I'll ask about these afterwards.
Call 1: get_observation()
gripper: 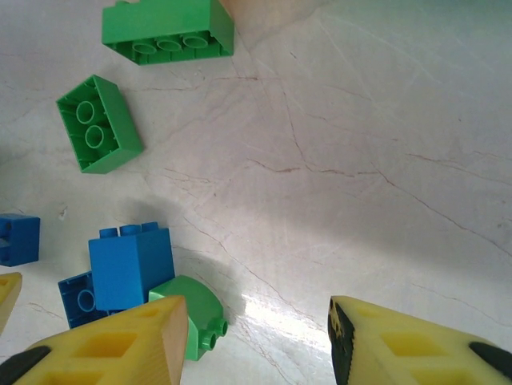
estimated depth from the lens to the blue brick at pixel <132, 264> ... 16.2 centimeters.
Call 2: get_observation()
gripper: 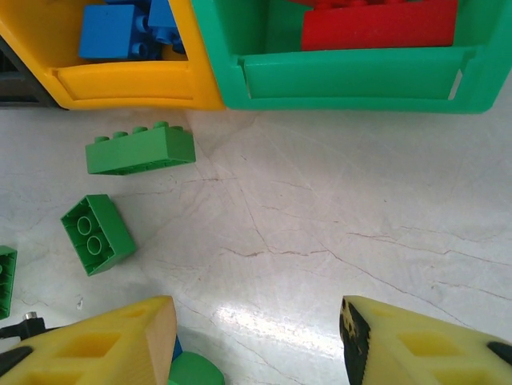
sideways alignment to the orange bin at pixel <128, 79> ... 7.2 centimeters to the left.
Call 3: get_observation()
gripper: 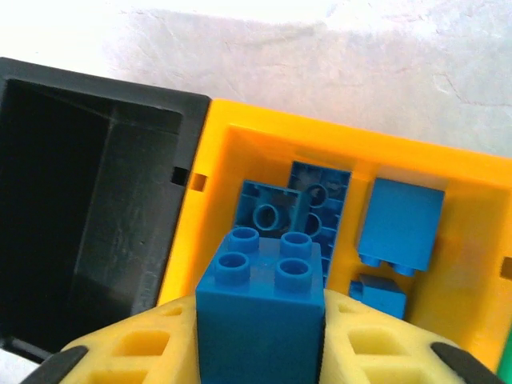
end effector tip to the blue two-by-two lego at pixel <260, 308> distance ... 1.9 centimeters.
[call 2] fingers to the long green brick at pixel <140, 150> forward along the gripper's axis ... 11.3 centimeters.
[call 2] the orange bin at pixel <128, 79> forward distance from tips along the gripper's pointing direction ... 12.0 centimeters.
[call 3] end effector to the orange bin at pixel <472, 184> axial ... 3.3 centimeters.
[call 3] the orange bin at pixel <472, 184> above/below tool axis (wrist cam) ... 2.6 centimeters up.
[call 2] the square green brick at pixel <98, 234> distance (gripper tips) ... 16.6 centimeters.
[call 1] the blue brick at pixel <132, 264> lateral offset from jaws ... 6.4 centimeters to the left.
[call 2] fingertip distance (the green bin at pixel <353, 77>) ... 10.7 centimeters.
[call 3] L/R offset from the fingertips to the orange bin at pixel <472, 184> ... 7.7 centimeters to the right.
